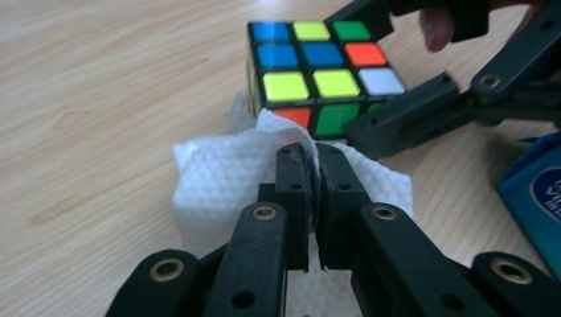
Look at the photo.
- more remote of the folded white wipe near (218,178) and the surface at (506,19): The surface at (506,19).
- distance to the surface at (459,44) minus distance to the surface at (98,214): 0.128 meters.
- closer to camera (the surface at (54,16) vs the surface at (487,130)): The surface at (487,130).
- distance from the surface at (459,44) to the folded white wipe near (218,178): 0.290 meters.
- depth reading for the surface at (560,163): 0.143 meters.
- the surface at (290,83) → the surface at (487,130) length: 0.181 meters.
